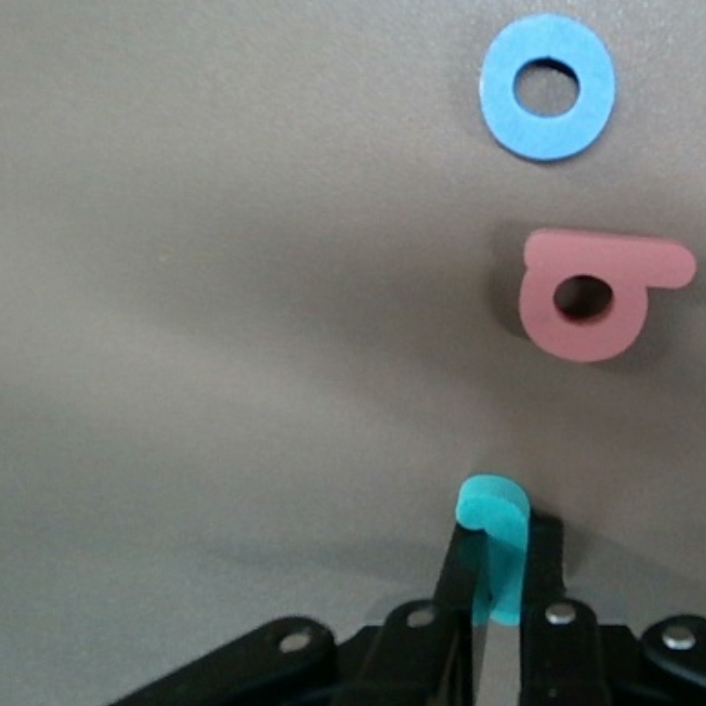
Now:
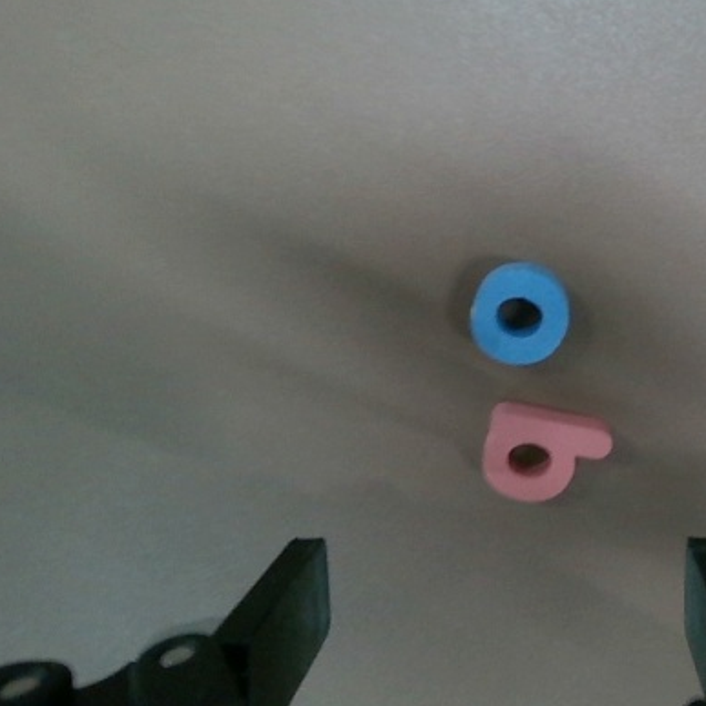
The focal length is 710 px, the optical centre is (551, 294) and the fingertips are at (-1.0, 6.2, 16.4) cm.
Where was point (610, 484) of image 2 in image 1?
[697, 332]
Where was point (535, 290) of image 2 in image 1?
[563, 44]
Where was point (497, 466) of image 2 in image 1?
[541, 313]
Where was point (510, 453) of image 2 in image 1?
[557, 292]
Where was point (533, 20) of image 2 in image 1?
out of view
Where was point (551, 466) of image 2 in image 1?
[616, 305]
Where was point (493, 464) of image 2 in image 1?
[536, 311]
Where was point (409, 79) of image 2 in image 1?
out of view
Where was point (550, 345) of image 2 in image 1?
[594, 123]
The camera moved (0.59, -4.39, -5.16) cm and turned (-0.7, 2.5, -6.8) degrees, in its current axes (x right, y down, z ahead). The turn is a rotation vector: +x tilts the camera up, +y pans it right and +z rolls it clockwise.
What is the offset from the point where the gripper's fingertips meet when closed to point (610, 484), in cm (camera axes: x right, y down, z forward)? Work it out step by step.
In image 1: (697, 332)
Lens distortion: small
Corrected for the turn = (697, 332) rotated by (0.7, -2.5, 6.8) degrees = (660, 338)
Shift in y = 338 - 484 = -146 px
Pixels from centre = 338 - 294 = 44 px
Depth = (focal length * move down - pixels from centre * move ahead) / shift = (710 * (-4.39) - 44 * (-5.16)) / (-146) = (-3116.9 - (-227.04)) / (-146) = -2889.86 / (-146) = 19.8 cm
Right of the camera = (x - centre x) * depth / focal length = (610 - 551) * 19.8 / 710 = 1.6 cm
Down from the camera = (y - centre y) * depth / focal length = (484 - 294) * 19.8 / 710 = 5.3 cm
From the fingertips = (right, down, depth) - fingertips = (1.6, 5.3, 19.8) - (-1.0, 6.2, 16.4) = (2.6, -0.9, 3.4) cm
Between the fingers? no
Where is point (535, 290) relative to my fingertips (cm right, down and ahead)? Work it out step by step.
In image 1: (563, 44)
Lens distortion: small
Corrected for the turn = (563, 44) rotated by (0.7, -2.5, 6.8) degrees = (562, 36)
Shift in y = 36 - 290 = -254 px
Pixels from centre = 36 - 294 = -258 px
Depth = (focal length * move down - pixels from centre * move ahead) / shift = (710 * (-4.39) - (-258) * (-5.16)) / (-254) = (-3116.9 - 1331.28) / (-254) = -4448.18 / (-254) = 17.5 cm
Right of the camera = (x - centre x) * depth / focal length = (535 - 551) * 17.5 / 710 = -0.4 cm
Down from the camera = (y - centre y) * depth / focal length = (290 - 294) * 17.5 / 710 = -0.1 cm
From the fingertips = (right, down, depth) - fingertips = (-0.4, -0.1, 17.5) - (-1.0, 6.2, 16.4) = (0.6, -6.3, 1.1) cm
Between the fingers? no
